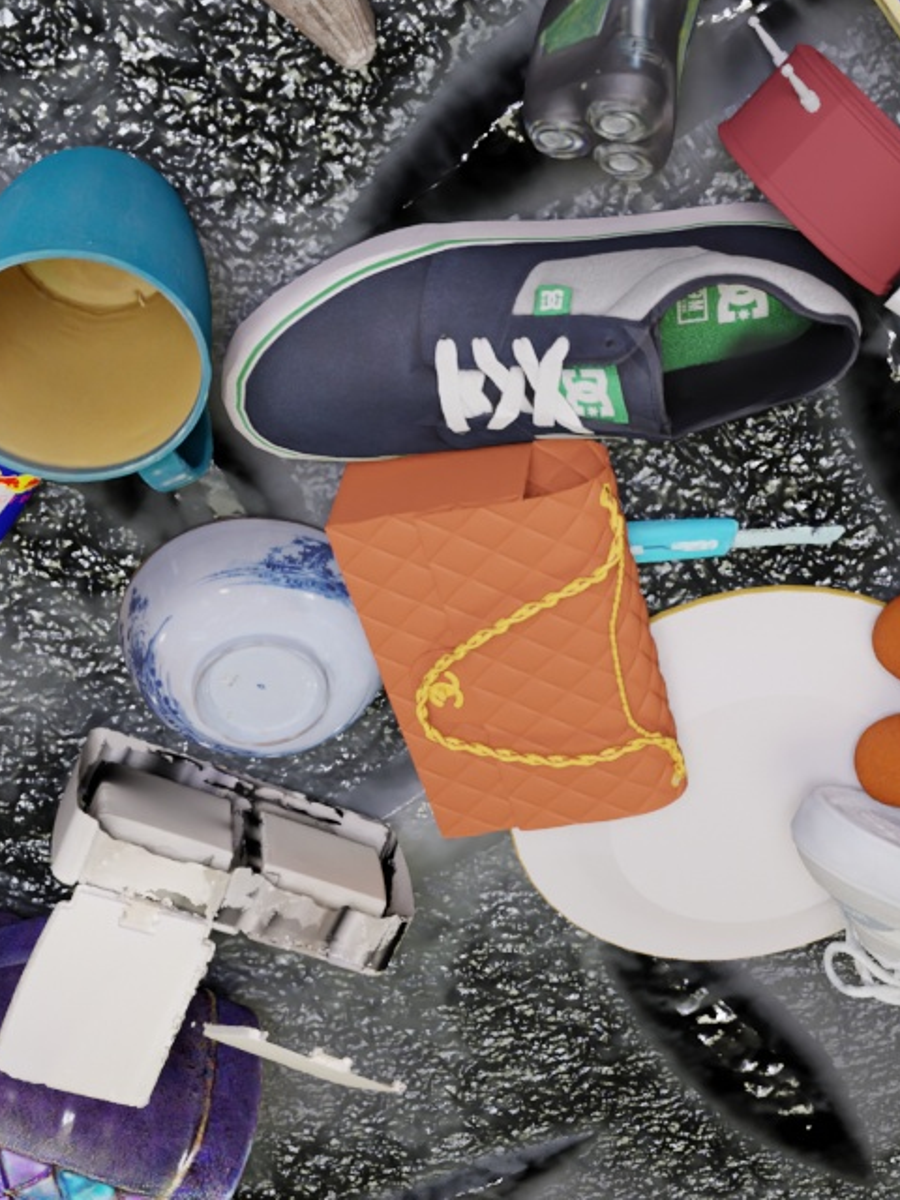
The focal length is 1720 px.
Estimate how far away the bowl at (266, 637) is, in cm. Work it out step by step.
Opposite edges: (120, 639), (367, 639)
True size ≈ 10.0 cm
Apparent size = 367 - 120 = 247 px
Depth = focal length · true size / apparent size = 1720 · 10.0 / 247 = 69.6 cm
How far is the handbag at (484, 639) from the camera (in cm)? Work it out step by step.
Opposite edges: (462, 450), (552, 827)
True size ≈ 15.6 cm
Apparent size = √((552 - 462)² + (827 - 450)²) = 388 px
Depth = focal length · true size / apparent size = 1720 · 15.6 / 388 = 69.2 cm
